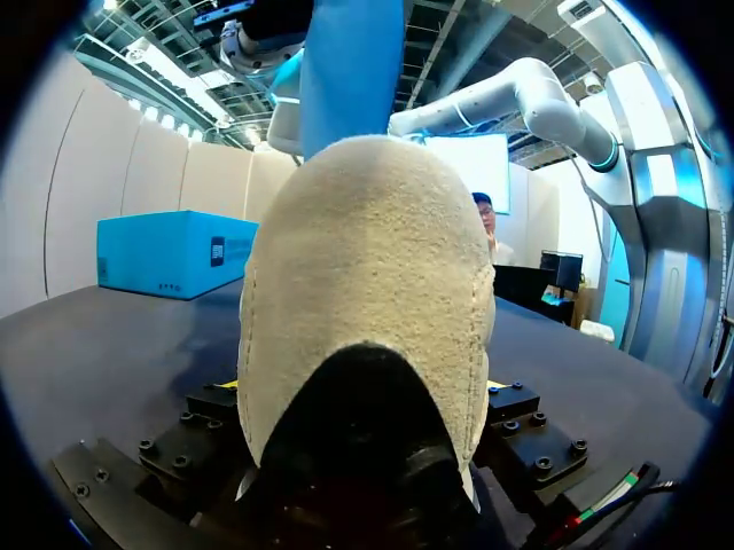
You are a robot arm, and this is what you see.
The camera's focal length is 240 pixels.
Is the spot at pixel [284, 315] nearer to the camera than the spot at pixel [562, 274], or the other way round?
the spot at pixel [284, 315]
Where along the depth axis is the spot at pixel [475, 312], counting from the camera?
about 6.3cm
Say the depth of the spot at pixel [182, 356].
about 15.8cm
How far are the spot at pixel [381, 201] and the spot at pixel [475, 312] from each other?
about 4.1cm
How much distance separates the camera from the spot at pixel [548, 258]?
about 199.3cm
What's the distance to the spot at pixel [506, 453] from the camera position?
about 5.3cm
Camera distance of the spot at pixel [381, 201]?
about 6.4cm
